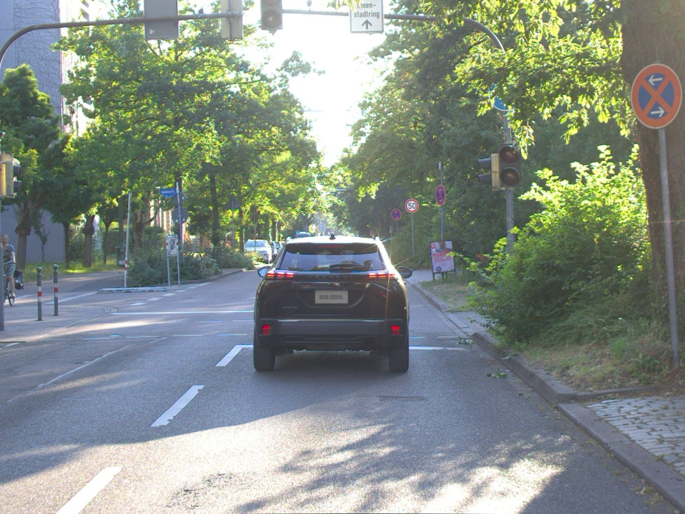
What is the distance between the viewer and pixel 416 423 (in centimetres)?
1247

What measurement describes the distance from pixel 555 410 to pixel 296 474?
456cm

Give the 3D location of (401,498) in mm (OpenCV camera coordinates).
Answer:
(352, 1431, 8740)

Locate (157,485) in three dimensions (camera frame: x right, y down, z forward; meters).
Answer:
(-1.17, 1.43, 9.25)

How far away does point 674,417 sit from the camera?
12.1 metres

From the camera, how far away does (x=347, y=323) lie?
51.4 feet

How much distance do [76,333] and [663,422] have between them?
15.4m

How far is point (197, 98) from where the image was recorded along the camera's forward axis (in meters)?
53.8

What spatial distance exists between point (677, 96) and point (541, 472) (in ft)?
16.1

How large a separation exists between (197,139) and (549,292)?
37.7 metres

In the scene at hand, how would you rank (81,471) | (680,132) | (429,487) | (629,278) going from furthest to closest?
(629,278), (680,132), (81,471), (429,487)

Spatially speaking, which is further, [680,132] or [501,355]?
[501,355]

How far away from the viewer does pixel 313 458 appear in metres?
10.5

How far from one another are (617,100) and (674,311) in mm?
2287

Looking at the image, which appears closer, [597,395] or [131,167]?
[597,395]

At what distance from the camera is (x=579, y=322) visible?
712 inches

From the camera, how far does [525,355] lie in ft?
58.5

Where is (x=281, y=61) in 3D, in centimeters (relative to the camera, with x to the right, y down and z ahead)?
(-235, -749, 5661)

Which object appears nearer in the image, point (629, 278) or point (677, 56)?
point (677, 56)

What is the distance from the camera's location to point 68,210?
6732 cm

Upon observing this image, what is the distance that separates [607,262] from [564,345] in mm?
1755

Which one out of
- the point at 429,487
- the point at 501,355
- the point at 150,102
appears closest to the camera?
the point at 429,487

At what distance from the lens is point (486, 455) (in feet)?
34.8
